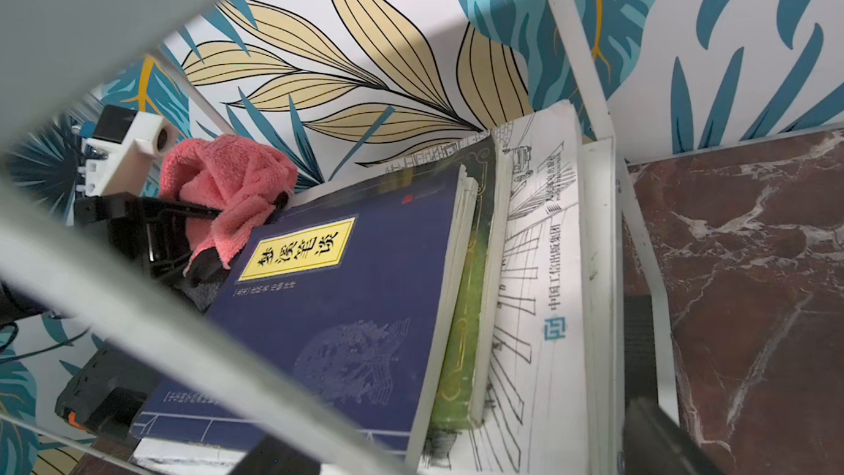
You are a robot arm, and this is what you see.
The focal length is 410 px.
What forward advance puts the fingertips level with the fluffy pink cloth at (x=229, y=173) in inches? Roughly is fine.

Estimated 9 inches.

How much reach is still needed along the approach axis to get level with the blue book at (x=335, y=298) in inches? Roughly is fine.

That'd be 4 inches.

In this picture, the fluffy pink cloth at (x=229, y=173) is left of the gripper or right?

Hmm, left.

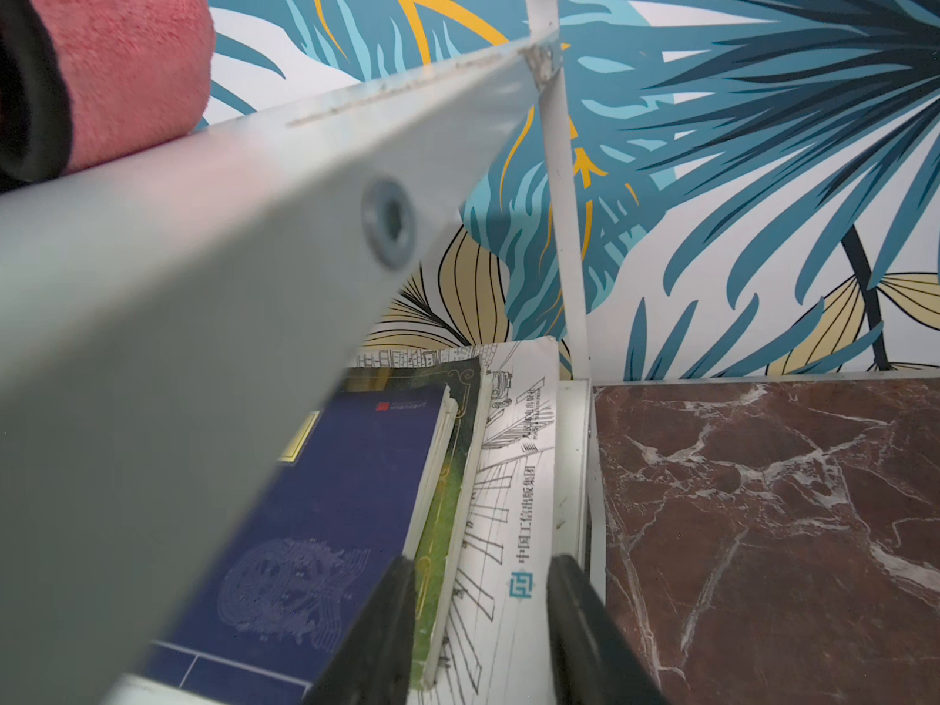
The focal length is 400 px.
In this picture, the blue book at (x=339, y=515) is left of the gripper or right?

Hmm, left.

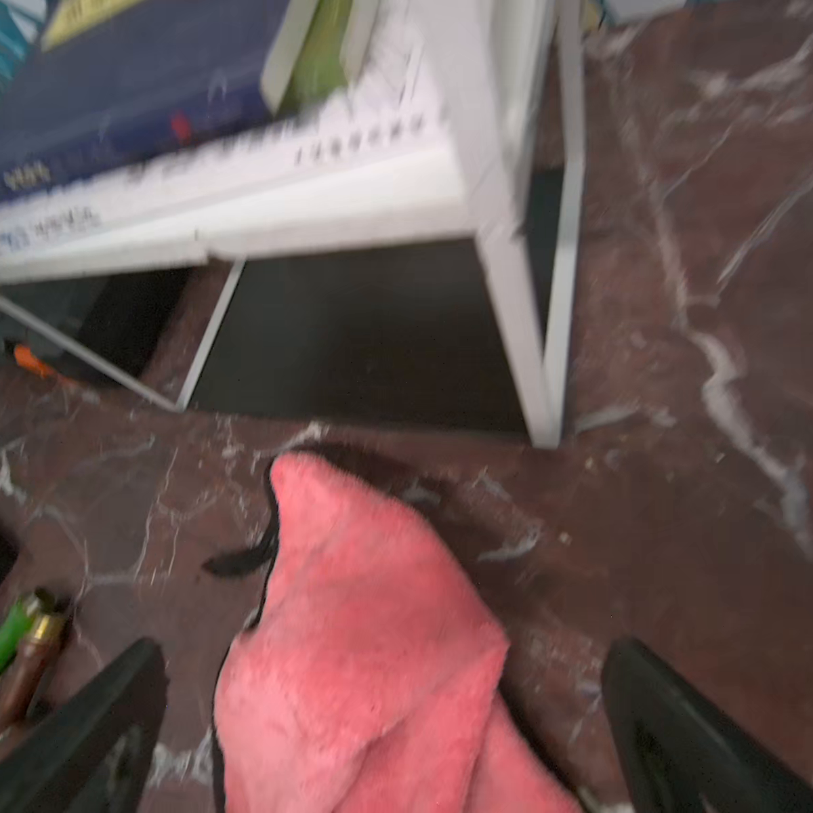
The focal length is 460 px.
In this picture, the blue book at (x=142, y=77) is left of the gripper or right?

Hmm, left.

